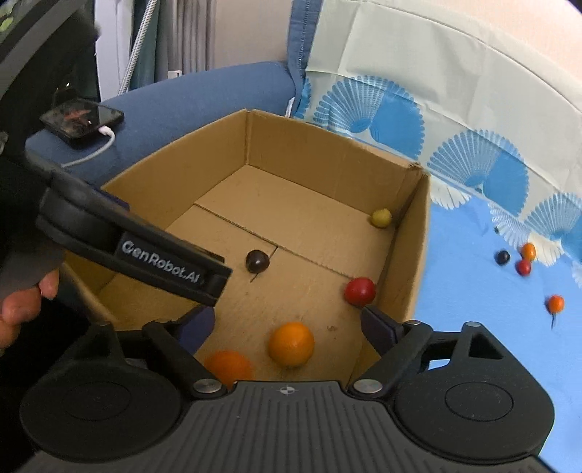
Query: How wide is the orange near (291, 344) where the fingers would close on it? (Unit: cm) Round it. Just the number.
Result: 4
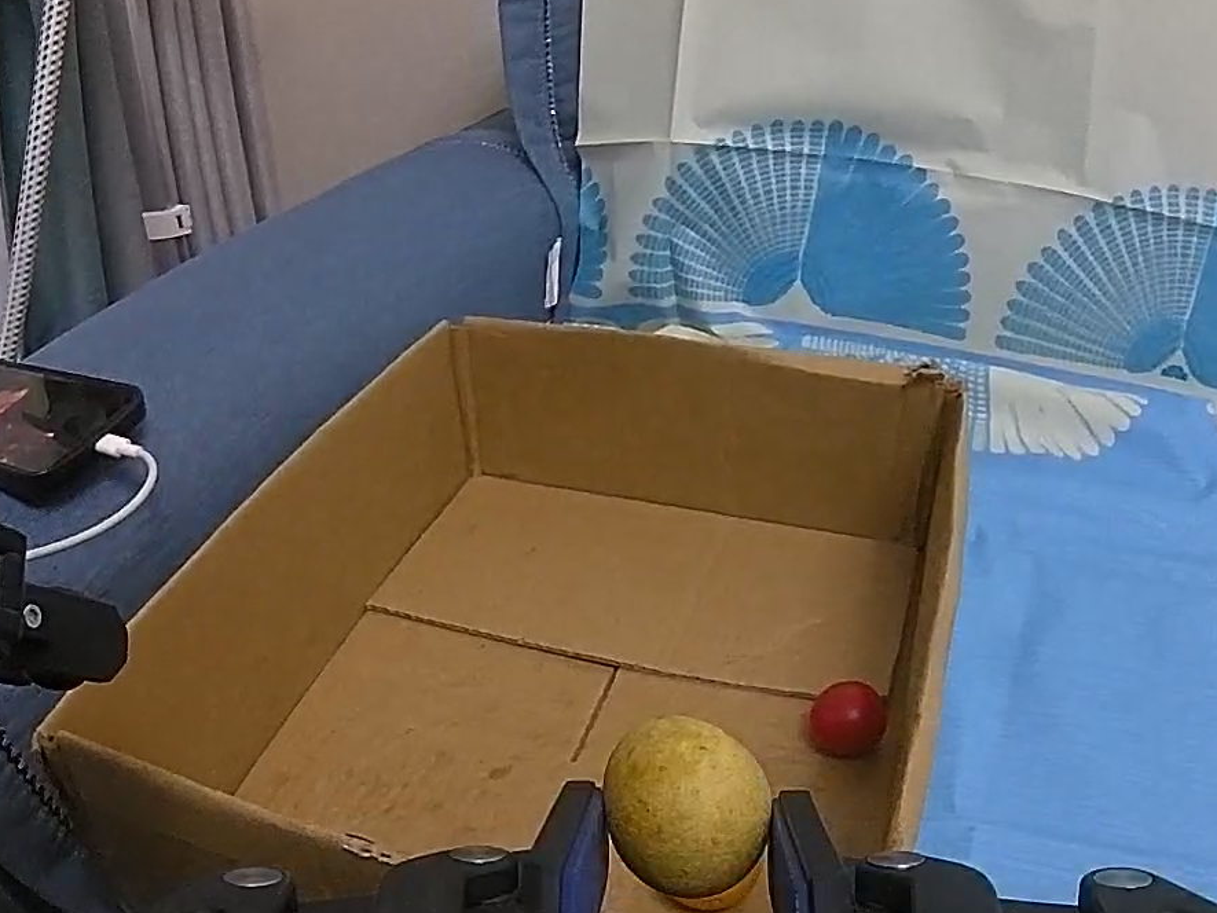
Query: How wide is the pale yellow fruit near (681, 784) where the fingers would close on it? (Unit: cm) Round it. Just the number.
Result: 2
